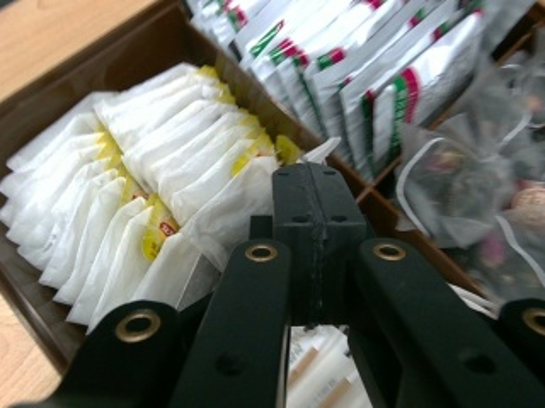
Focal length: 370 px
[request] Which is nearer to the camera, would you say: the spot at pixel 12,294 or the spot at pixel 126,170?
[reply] The spot at pixel 12,294
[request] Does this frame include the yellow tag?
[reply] Yes
